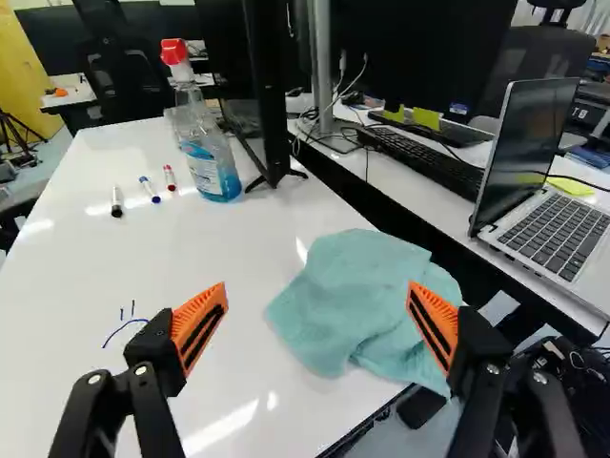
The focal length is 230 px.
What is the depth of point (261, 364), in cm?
24.9
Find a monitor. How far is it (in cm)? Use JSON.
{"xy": [537, 104], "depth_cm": 32.2}
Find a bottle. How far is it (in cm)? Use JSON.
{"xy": [211, 161], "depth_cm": 42.1}
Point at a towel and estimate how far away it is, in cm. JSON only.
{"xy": [339, 314], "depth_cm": 25.4}
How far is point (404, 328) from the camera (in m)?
0.234
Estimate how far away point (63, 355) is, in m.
0.252
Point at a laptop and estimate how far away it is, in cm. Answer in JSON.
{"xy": [547, 229], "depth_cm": 38.4}
